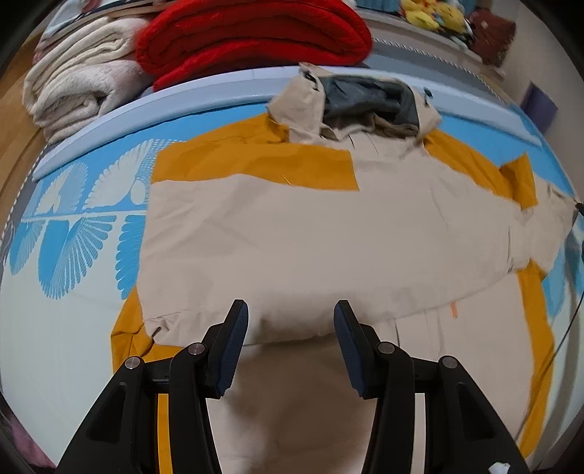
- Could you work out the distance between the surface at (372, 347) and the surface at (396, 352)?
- 10 mm.
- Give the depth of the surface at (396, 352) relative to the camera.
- 73 mm.
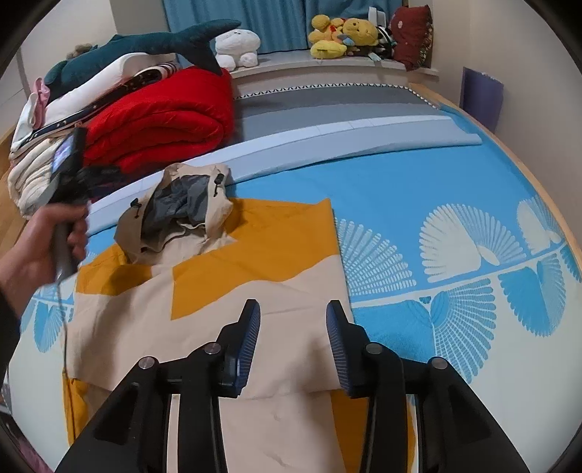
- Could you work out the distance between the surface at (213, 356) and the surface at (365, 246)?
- 295 mm.
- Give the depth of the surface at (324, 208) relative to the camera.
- 344 mm.
